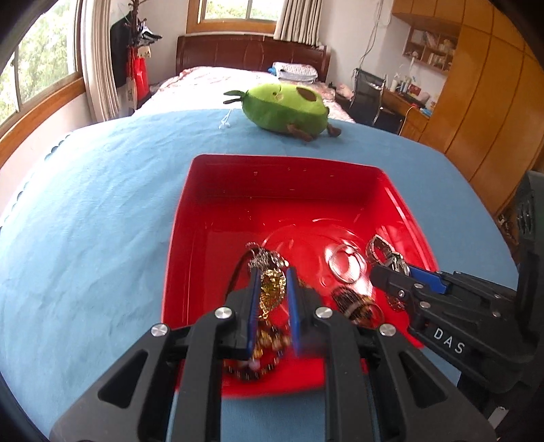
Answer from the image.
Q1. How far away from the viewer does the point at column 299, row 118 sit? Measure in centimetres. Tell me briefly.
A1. Depth: 36.6 cm.

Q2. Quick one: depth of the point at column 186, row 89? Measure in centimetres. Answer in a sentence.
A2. It's roughly 145.4 cm from the lens.

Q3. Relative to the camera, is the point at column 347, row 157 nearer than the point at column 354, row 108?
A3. yes

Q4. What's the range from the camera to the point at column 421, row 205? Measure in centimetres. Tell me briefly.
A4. Looks like 33.8 cm.

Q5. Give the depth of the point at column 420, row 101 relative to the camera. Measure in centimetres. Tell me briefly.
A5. Depth: 187.1 cm.

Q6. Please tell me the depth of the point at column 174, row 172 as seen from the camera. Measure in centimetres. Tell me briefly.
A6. Around 29.5 cm.

